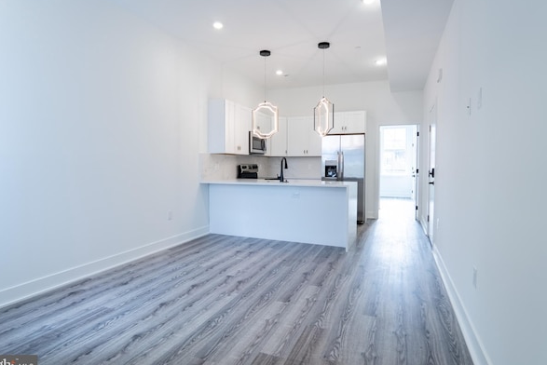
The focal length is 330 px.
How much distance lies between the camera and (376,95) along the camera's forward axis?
7.04 meters

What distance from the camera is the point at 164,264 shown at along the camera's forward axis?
382 centimetres

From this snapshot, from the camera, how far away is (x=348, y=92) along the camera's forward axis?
7212mm

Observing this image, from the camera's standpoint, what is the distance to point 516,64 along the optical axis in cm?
138

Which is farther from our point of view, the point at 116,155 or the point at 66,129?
the point at 116,155

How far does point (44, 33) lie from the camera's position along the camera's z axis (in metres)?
2.96

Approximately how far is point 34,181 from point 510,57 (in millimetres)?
3569

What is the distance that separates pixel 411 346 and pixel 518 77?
167 centimetres

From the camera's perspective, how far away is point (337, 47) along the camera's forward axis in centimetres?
498

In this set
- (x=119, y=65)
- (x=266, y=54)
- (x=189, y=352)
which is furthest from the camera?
(x=266, y=54)

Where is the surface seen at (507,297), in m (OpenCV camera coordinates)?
(1.05, 0.52, 1.49)

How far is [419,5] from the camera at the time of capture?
10.1 ft

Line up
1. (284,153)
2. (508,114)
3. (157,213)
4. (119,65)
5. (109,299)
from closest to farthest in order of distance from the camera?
(508,114) → (109,299) → (119,65) → (157,213) → (284,153)

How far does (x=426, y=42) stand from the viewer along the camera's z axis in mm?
4026

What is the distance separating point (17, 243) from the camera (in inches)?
111

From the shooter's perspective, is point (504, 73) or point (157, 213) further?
point (157, 213)

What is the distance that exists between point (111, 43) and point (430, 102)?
15.2 ft

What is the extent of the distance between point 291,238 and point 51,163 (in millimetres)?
3172

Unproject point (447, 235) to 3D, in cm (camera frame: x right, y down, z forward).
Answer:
(175, 53, 331)

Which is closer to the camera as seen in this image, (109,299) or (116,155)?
(109,299)

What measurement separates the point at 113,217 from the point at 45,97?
1.43 meters

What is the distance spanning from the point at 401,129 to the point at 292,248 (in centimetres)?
859

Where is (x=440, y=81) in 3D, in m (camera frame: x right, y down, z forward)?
(2.02, -1.23, 3.98)
